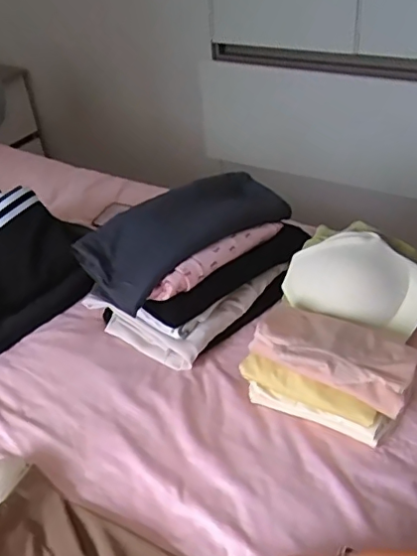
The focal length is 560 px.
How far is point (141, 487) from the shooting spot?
0.62m

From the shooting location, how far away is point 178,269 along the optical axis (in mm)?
742

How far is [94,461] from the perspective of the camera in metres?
0.65

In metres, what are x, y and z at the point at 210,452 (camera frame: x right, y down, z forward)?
(0.003, 0.205, 0.647)

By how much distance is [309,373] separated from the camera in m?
0.67

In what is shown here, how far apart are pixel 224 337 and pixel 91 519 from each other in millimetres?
321

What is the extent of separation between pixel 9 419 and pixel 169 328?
0.24 m

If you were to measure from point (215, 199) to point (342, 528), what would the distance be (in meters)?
0.51

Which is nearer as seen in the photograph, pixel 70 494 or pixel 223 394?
pixel 70 494

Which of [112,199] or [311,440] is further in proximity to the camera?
[112,199]

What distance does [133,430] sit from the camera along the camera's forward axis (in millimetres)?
682

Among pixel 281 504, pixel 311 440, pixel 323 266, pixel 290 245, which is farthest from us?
pixel 290 245

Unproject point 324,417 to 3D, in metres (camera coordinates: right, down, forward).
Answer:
(0.138, 0.167, 0.664)

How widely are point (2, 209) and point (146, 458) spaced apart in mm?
485

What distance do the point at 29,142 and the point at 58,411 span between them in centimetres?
181.9

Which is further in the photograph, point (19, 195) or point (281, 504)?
point (19, 195)

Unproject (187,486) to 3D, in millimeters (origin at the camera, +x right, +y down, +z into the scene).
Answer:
(-24, 233, 615)

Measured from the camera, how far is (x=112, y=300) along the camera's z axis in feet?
2.46

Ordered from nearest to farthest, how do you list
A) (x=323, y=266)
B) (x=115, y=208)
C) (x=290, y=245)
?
(x=323, y=266) → (x=290, y=245) → (x=115, y=208)

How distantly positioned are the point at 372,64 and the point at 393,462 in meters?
1.10

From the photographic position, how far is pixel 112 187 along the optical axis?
1.18 meters

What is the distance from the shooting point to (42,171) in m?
1.29

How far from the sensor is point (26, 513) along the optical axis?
583 millimetres
